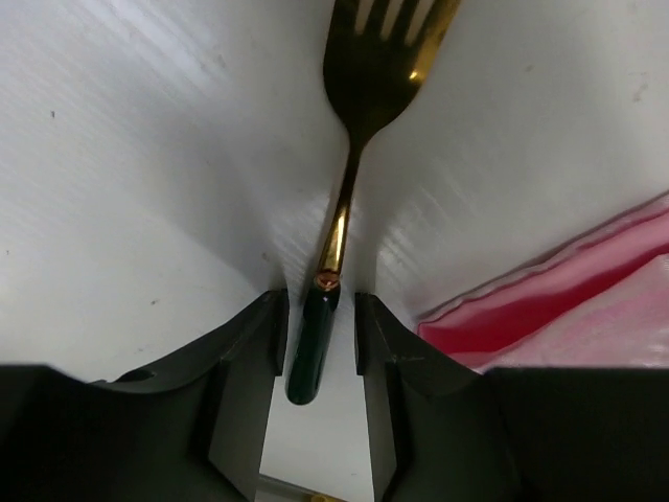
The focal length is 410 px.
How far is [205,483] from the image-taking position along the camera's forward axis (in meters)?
0.075

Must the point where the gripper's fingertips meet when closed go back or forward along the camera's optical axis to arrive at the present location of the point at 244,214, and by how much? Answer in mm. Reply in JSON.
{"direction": "back", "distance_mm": 27}

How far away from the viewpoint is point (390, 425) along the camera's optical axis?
67 mm

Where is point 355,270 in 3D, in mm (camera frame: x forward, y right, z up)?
(140, 7, -5)

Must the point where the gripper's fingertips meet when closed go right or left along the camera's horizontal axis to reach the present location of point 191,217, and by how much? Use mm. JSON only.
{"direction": "left", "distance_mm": 37}

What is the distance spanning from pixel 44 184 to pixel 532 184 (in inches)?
5.41

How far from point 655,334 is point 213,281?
0.156 meters

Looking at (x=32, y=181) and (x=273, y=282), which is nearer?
(x=32, y=181)

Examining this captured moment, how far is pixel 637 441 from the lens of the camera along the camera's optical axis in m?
0.030

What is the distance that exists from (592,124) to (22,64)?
136 mm

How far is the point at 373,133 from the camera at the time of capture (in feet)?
0.338

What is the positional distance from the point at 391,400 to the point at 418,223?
0.071 m

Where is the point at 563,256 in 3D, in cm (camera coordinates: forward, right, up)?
(13.3, 7.5, -0.1)

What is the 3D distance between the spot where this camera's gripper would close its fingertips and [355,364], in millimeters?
48

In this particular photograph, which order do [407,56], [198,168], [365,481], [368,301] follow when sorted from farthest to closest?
[365,481] → [368,301] → [198,168] → [407,56]

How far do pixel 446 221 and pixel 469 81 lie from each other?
0.043m

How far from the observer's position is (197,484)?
0.072 metres

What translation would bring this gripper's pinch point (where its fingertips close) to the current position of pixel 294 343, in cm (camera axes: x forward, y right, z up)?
(2.2, -1.1, -2.0)

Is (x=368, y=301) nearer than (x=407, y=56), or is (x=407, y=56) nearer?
(x=407, y=56)

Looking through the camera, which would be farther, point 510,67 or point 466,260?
point 466,260

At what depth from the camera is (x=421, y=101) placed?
0.323 ft

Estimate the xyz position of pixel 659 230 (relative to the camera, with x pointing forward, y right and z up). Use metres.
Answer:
(0.124, 0.099, 0.007)

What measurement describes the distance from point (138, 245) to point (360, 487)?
0.266 metres

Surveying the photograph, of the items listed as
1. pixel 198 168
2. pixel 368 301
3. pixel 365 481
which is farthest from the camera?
pixel 365 481

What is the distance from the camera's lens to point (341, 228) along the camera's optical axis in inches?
4.91

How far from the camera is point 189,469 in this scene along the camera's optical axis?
6.7cm

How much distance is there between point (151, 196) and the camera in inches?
4.61
